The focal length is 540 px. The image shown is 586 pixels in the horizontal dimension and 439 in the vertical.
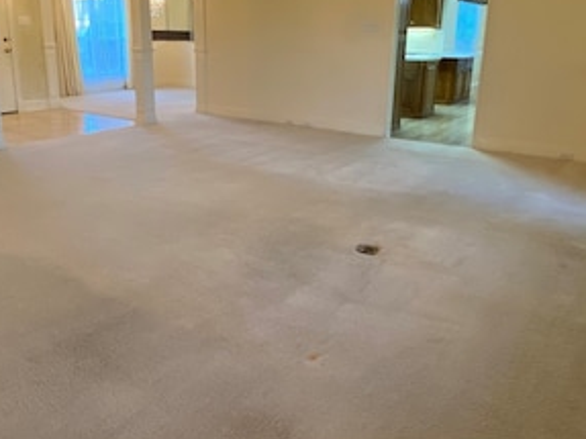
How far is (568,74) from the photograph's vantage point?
5.15m

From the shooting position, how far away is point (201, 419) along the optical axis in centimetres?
183

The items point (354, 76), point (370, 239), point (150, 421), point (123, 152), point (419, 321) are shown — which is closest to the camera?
point (150, 421)

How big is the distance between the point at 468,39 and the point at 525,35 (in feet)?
20.5

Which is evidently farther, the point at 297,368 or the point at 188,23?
the point at 188,23

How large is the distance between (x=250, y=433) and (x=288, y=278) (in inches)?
42.9

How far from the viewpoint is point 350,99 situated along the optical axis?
639cm

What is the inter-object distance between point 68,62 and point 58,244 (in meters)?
6.96

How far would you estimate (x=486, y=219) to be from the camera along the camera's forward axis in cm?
370

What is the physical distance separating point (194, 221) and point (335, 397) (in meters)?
1.81

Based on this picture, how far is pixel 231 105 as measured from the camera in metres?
7.35

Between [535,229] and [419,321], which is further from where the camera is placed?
[535,229]

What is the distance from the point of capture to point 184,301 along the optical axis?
253cm

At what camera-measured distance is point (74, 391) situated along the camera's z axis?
1.93 metres

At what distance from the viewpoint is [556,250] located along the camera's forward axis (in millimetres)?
3261

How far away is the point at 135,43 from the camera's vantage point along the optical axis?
632cm

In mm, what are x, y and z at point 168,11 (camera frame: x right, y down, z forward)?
(-2644, -4405, 10834)

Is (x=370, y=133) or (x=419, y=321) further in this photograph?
(x=370, y=133)

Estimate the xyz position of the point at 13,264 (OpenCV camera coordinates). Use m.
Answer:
(-1.50, 0.23, 2.83)

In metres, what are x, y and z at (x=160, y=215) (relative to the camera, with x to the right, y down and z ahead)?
(-0.90, -0.04, 3.57)

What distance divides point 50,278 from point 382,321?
1637mm

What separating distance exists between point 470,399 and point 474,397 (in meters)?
0.02

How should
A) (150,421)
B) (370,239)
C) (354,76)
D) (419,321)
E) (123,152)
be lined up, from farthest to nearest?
(354,76), (123,152), (370,239), (419,321), (150,421)
